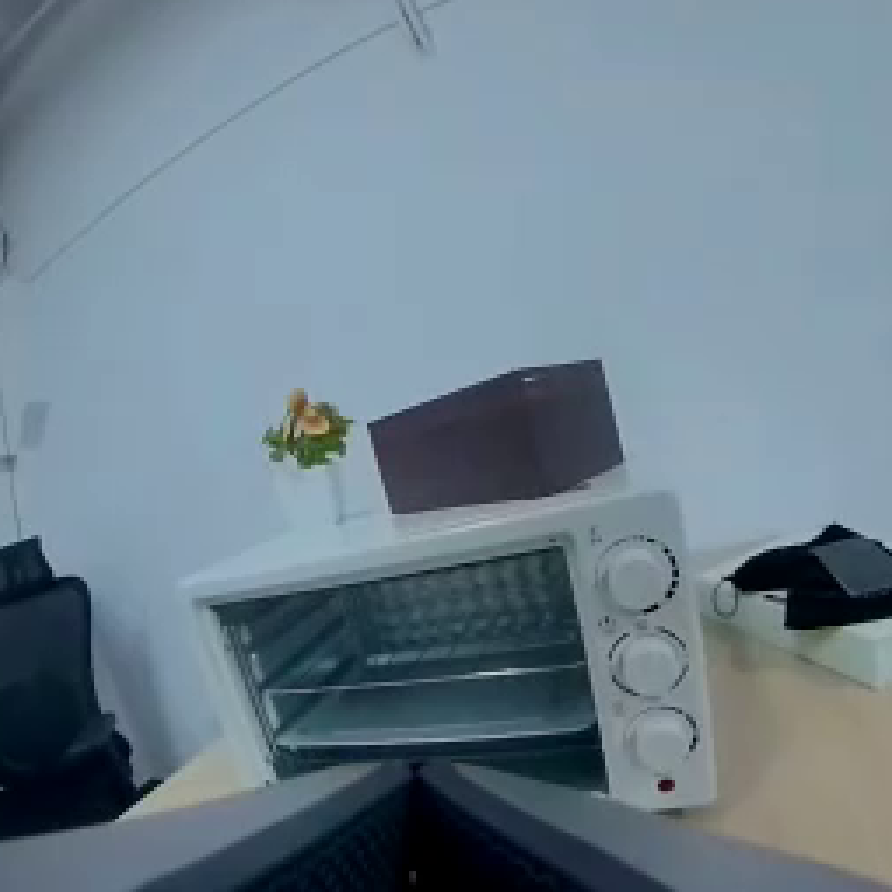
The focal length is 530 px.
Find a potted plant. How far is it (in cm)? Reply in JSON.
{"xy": [309, 439], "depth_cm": 56.6}
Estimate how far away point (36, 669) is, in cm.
133.1
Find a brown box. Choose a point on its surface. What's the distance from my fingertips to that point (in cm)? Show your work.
Where the fingertips would meet: pixel (395, 758), depth ≈ 10.7 cm
Brown box: pixel (536, 432), depth ≈ 38.4 cm
Ahead = object depth - fingertip depth = 38.4 - 10.7 = 27.7 cm
Right of the fingertips ≈ 8.7 cm
Down from the fingertips ≈ -11.0 cm
Straight-line distance = √(ahead² + right² + down²) = √(27.7² + 8.7² + (-11.0)²) = 31.0 cm
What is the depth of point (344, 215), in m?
1.17
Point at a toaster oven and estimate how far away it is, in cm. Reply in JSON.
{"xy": [519, 638], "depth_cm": 58.9}
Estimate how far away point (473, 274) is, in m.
1.09
